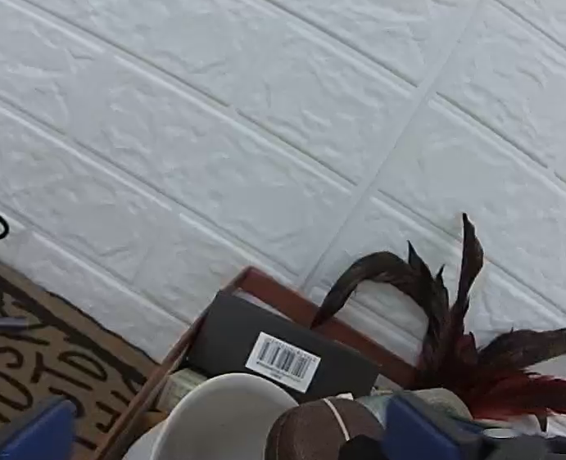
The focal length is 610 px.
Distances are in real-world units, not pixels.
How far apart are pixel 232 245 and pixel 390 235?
112mm

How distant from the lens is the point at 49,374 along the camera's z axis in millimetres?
370

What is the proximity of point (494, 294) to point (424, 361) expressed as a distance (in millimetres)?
70

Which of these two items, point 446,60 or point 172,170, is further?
point 172,170

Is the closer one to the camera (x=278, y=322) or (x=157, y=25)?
(x=278, y=322)

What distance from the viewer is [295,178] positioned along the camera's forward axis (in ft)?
1.37

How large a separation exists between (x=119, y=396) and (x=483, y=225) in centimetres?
27.7

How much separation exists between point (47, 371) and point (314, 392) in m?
0.18

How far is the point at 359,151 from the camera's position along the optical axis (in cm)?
40.7

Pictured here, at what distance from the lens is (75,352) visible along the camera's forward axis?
406 millimetres

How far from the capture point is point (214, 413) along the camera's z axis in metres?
0.23

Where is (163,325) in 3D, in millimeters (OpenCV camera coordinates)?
(-91, 73, 457)

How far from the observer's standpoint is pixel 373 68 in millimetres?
391

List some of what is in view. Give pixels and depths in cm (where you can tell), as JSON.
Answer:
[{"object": "white bowl", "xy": [208, 439], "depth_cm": 23.1}, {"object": "brown tray", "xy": [118, 444]}, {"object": "black barcoded box", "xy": [282, 349], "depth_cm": 33.3}, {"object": "white brick wall", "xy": [290, 30], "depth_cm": 39.0}]

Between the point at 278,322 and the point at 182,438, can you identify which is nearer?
the point at 182,438

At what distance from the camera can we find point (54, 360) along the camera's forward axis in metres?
0.39

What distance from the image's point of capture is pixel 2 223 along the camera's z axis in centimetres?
43.9

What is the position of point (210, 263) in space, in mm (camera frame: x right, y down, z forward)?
(-52, 24, 440)
